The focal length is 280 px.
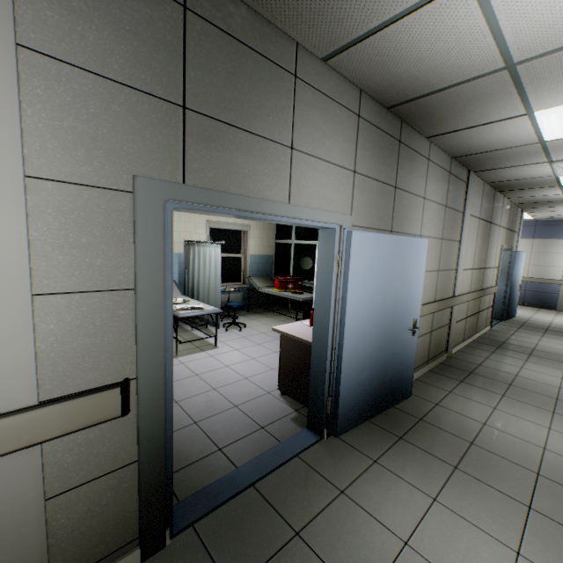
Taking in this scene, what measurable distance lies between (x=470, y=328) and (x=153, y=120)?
6913 millimetres

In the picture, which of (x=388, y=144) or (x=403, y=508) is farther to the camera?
(x=388, y=144)

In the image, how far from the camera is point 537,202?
7.20 m

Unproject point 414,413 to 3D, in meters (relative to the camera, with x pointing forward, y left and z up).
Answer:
(3.33, -1.58, -1.56)

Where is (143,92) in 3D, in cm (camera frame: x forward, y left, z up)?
(138, 68, 93)

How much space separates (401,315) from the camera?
128 inches

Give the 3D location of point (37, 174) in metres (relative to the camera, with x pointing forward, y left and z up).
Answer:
(1.16, 1.01, 0.44)

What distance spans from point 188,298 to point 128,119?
467 centimetres

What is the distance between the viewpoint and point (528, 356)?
17.7ft

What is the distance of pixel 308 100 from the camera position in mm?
2119

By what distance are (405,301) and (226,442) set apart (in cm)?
243

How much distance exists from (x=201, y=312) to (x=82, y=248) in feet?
11.6

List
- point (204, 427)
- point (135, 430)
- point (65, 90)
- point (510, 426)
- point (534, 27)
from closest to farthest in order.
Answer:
point (65, 90), point (135, 430), point (534, 27), point (204, 427), point (510, 426)

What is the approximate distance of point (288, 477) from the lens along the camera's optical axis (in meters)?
2.31

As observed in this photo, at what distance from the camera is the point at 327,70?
222cm

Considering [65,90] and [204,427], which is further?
[204,427]

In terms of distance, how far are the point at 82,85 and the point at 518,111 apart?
361 cm

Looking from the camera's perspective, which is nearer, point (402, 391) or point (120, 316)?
point (120, 316)

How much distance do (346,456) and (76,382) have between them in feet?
7.51

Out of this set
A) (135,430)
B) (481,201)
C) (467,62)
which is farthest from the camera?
(481,201)

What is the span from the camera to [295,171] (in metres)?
2.12

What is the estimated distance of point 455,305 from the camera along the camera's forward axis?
503 centimetres

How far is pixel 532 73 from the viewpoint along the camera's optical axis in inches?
85.4
